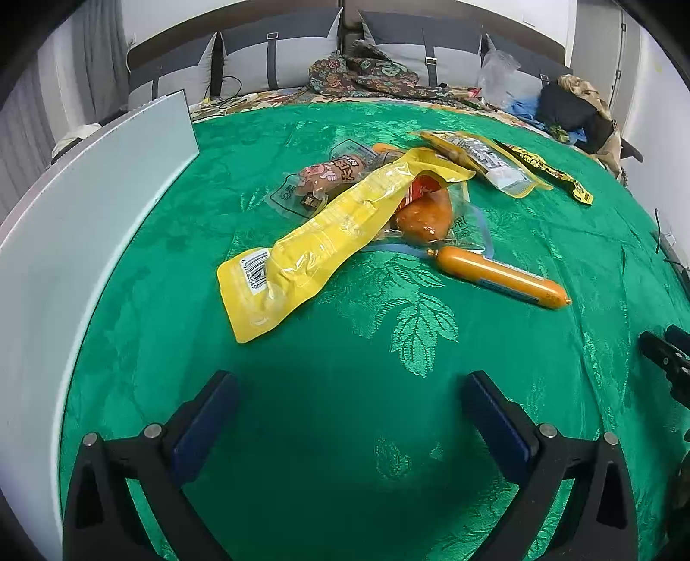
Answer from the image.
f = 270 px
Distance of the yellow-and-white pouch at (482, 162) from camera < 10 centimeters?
No.
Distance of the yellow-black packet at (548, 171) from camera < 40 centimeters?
Yes.
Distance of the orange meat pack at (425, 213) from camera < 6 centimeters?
No.
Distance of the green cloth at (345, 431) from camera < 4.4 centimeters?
No.
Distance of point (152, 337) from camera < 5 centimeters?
No.
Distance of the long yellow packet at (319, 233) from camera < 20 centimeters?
Yes.
